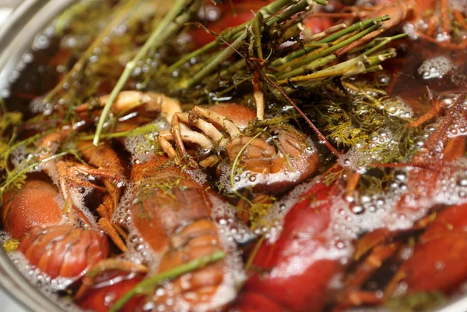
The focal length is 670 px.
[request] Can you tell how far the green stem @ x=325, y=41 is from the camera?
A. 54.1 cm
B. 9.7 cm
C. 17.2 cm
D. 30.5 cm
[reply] D
